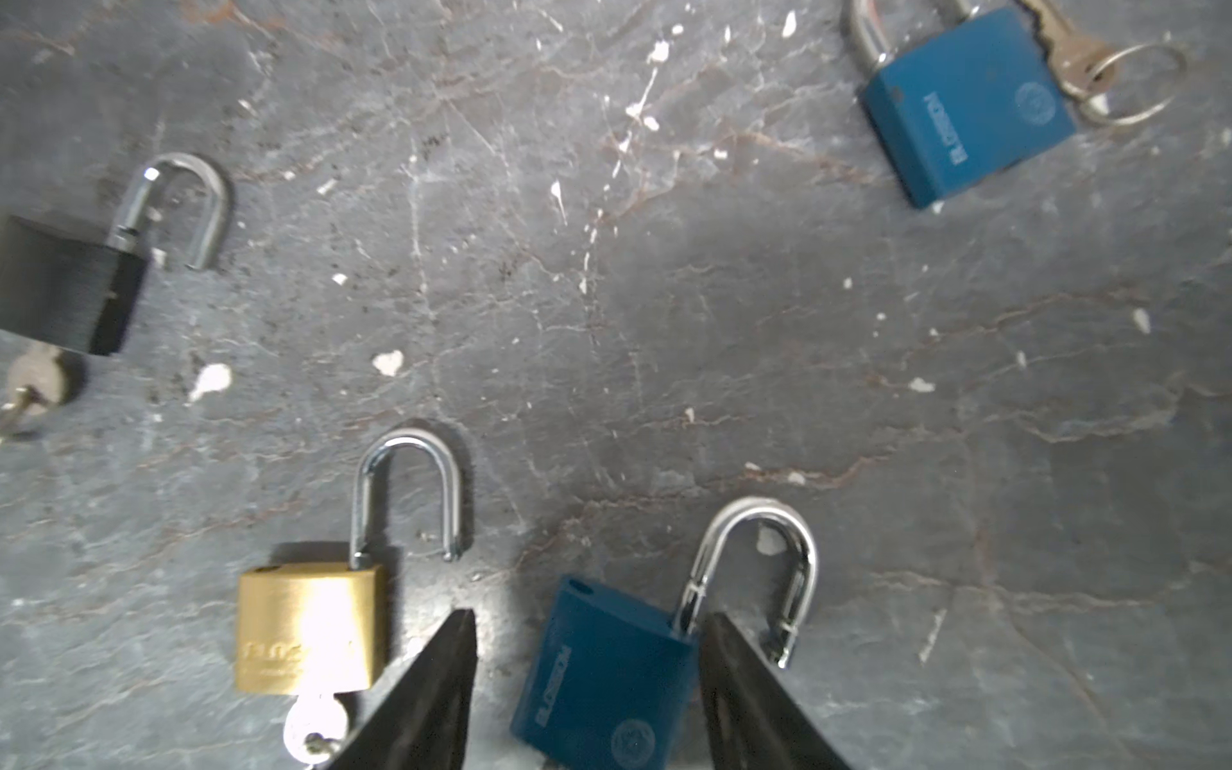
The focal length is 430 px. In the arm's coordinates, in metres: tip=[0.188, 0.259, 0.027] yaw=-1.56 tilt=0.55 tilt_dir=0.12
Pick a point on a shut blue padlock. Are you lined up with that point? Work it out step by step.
Shut blue padlock: at (966, 106)
Where the gripper would land: (586, 617)
Offset right in the image: about 0.093 m
Offset up in the image: about 0.113 m
Image right, in the arm's axes = (cos(yaw), sin(yaw)) = (cos(-1.56), sin(-1.56)) = (0.011, -1.000)
Image up, in the arm's axes = (-sin(yaw), cos(yaw)) = (1.000, 0.011)
Move = offset right * image right + offset up * image up = 0.093 * (0.011, -1.000) + 0.113 * (1.000, 0.011) = (0.114, -0.092) m
Target = tip + move = (0.188, 0.259) + (0.114, -0.092) = (0.302, 0.167) m
Distance to move = sqrt(0.114^2 + (-0.092)^2) = 0.146 m
Lined up (within 0.02 m)? 0.146 >= 0.02, so no
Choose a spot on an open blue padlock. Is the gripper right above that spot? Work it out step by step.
Open blue padlock: at (600, 672)
Where the gripper would land: (586, 617)
Offset right in the image: about 0.004 m
Offset up in the image: about -0.012 m
Image right, in the arm's axes = (cos(yaw), sin(yaw)) = (cos(-1.56), sin(-1.56)) = (0.011, -1.000)
Image up, in the arm's axes = (-sin(yaw), cos(yaw)) = (1.000, 0.011)
Move = offset right * image right + offset up * image up = 0.004 * (0.011, -1.000) + (-0.012) * (1.000, 0.011) = (-0.012, -0.004) m
Target = tip + move = (0.188, 0.259) + (-0.012, -0.004) = (0.176, 0.255) m
Distance to move = sqrt((-0.012)^2 + (-0.004)^2) = 0.013 m
Lined up (within 0.02 m)? 0.013 < 0.02, so yes
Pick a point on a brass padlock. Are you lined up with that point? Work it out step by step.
Brass padlock: at (310, 626)
Where the gripper would land: (586, 617)
Offset right in the image: about -0.069 m
Offset up in the image: about -0.004 m
Image right, in the arm's axes = (cos(yaw), sin(yaw)) = (cos(-1.56), sin(-1.56)) = (0.011, -1.000)
Image up, in the arm's axes = (-sin(yaw), cos(yaw)) = (1.000, 0.011)
Move = offset right * image right + offset up * image up = -0.069 * (0.011, -1.000) + (-0.004) * (1.000, 0.011) = (-0.005, 0.069) m
Target = tip + move = (0.188, 0.259) + (-0.005, 0.069) = (0.183, 0.328) m
Distance to move = sqrt((-0.005)^2 + 0.069^2) = 0.069 m
Lined up (within 0.02 m)? 0.069 >= 0.02, so no
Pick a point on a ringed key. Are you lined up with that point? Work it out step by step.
Ringed key: at (1080, 56)
Where the gripper would land: (586, 617)
Offset right in the image: about 0.133 m
Offset up in the image: about 0.133 m
Image right, in the arm's axes = (cos(yaw), sin(yaw)) = (cos(-1.56), sin(-1.56)) = (0.011, -1.000)
Image up, in the arm's axes = (-sin(yaw), cos(yaw)) = (1.000, 0.011)
Move = offset right * image right + offset up * image up = 0.133 * (0.011, -1.000) + 0.133 * (1.000, 0.011) = (0.134, -0.132) m
Target = tip + move = (0.188, 0.259) + (0.134, -0.132) = (0.322, 0.127) m
Distance to move = sqrt(0.134^2 + (-0.132)^2) = 0.188 m
Lined up (within 0.02 m)? 0.188 >= 0.02, so no
